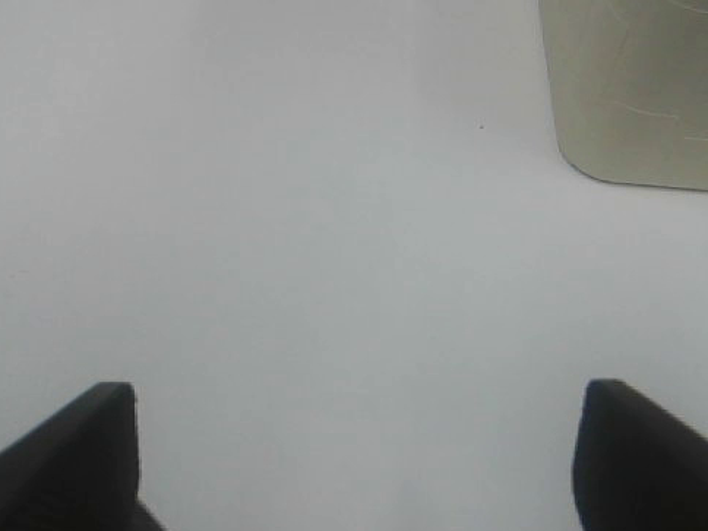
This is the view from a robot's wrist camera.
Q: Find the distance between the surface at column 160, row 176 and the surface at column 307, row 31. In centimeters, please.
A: ~14.7 cm.
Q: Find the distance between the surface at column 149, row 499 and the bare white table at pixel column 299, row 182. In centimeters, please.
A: ~18.2 cm.
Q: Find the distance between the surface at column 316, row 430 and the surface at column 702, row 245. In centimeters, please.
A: ~23.4 cm.
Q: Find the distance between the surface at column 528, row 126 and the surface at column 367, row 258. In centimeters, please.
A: ~13.9 cm.
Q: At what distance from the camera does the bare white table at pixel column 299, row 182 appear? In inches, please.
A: ~16.1 in.
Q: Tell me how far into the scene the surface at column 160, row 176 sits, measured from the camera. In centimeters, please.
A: ~40.6 cm.
